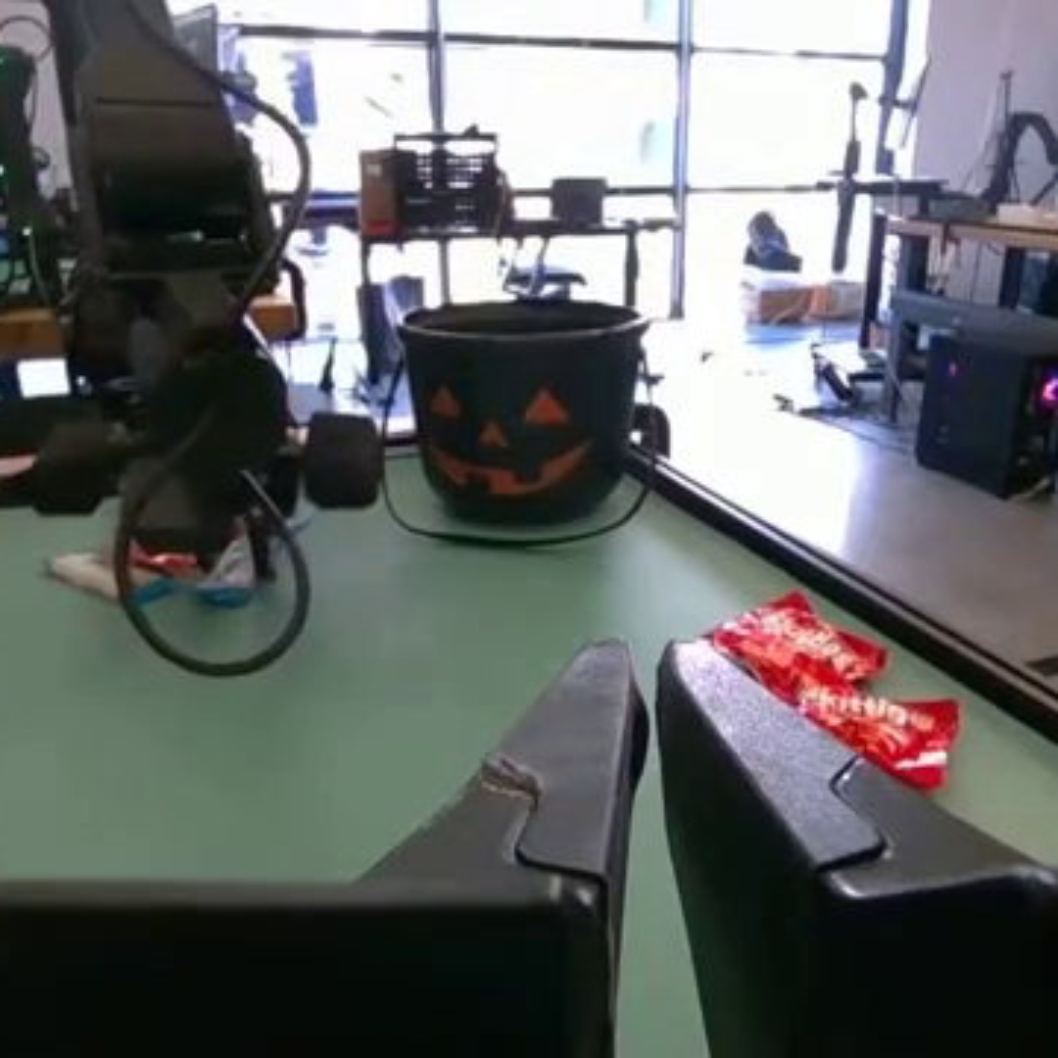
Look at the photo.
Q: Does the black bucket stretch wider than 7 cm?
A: Yes
